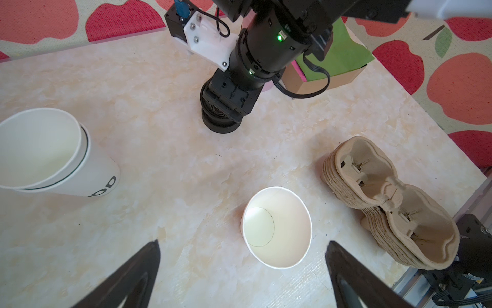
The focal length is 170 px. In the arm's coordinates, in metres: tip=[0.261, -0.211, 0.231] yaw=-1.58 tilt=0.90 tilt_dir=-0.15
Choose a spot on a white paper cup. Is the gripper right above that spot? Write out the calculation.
White paper cup: at (275, 220)
Where the gripper would land: (221, 238)
Error right in the image ~ 0.096 m
Error up in the image ~ 0.027 m
Image right, in the arm's axes = (cos(yaw), sin(yaw)) = (cos(-1.58), sin(-1.58)) = (-0.009, -1.000)
Image up, in the arm's axes = (-sin(yaw), cos(yaw)) = (1.000, -0.009)
Move = error right * image right + error up * image up = 0.096 * (-0.009, -1.000) + 0.027 * (1.000, -0.009) = (0.026, -0.096) m
Goal = tip + move = (0.261, -0.211) + (0.026, -0.096) = (0.287, -0.307) m
Length of the move = sqrt(0.026**2 + (-0.096)**2) = 0.099 m
Lined up (within 0.02 m)? 0.099 >= 0.02, so no
